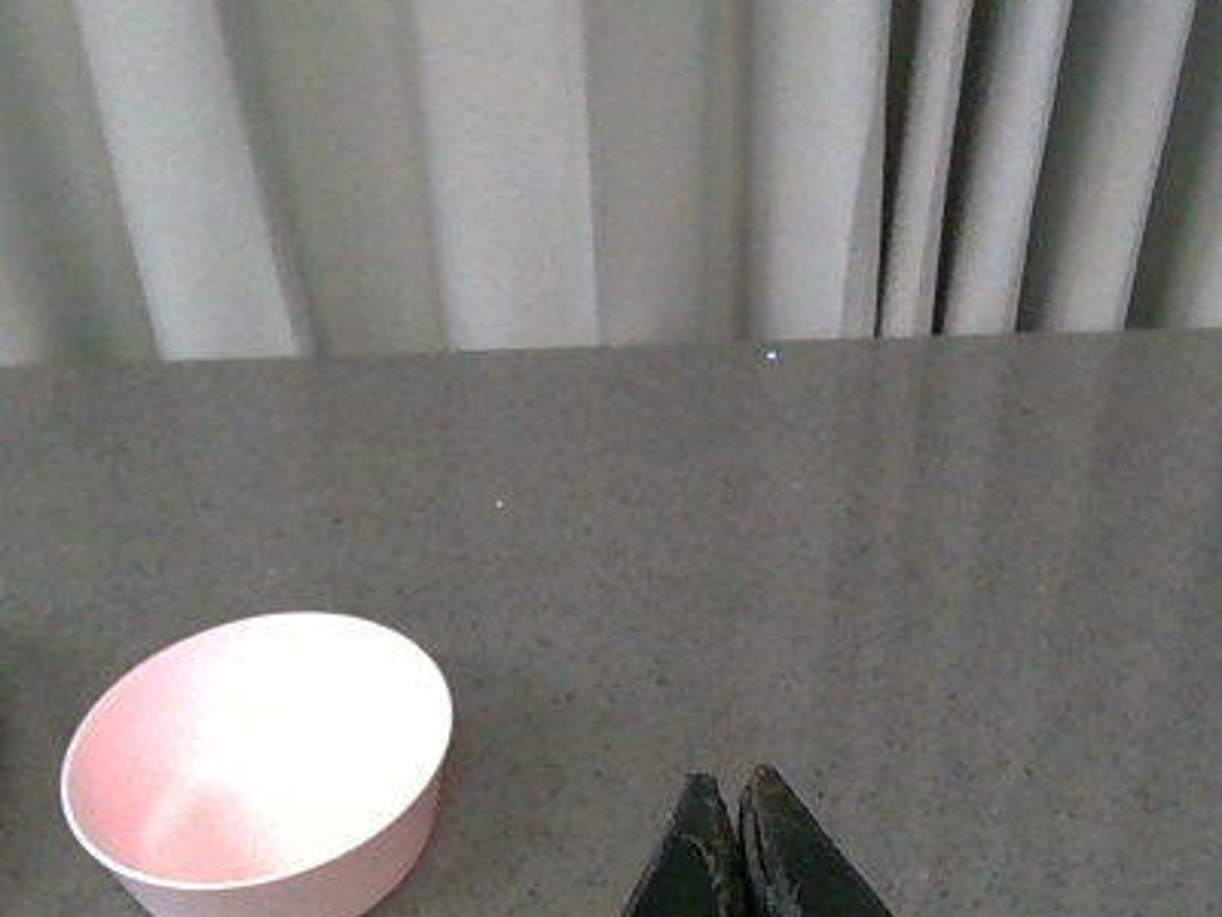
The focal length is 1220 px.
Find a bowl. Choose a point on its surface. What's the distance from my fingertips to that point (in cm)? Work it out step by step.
Where the fingertips would meet: at (732, 804), depth: about 10.0 cm
Bowl: at (252, 777), depth: about 43.0 cm
Ahead = object depth - fingertip depth = 43.0 - 10.0 = 33.0 cm
Right of the fingertips: about -14.4 cm
Down from the fingertips: about 6.5 cm
Distance = sqrt(ahead^2 + right^2 + down^2) = sqrt(33.0^2 + (-14.4)^2 + 6.5^2) = 36.6 cm
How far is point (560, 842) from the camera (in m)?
0.407
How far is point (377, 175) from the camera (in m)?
0.700
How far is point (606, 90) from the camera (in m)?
0.653
